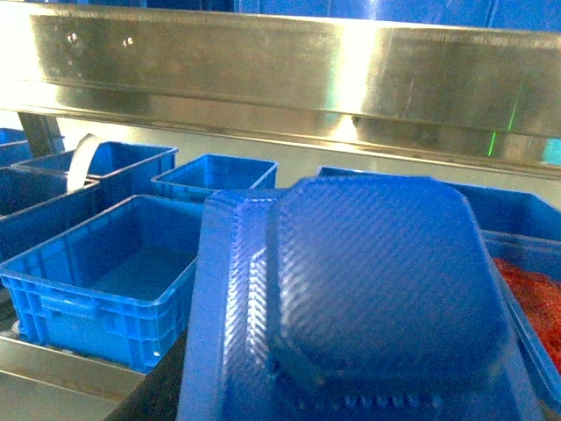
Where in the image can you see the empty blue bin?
(115, 281)

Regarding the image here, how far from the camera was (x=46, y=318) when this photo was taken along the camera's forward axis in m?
0.633

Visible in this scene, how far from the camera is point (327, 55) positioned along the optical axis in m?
0.276

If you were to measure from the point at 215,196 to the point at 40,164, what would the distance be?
1.381 metres

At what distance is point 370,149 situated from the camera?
299 millimetres

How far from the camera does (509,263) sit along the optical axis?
0.840m

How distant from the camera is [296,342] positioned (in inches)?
2.60

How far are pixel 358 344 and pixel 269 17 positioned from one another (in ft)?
0.909

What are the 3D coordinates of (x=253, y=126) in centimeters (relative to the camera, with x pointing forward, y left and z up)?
(31.0, 3.1, 8.0)

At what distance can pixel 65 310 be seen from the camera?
1.932 feet

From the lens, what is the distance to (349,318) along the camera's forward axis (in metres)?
0.069

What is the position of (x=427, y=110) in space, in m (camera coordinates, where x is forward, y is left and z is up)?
(0.274, -0.107, 0.084)

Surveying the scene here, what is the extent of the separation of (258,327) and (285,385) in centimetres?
1.3

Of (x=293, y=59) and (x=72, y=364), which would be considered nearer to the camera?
(x=293, y=59)

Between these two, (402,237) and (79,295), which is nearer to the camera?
(402,237)

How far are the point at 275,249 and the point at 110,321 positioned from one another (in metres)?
0.613

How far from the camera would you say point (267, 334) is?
0.231 ft

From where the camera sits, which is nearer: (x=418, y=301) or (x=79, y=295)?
(x=418, y=301)
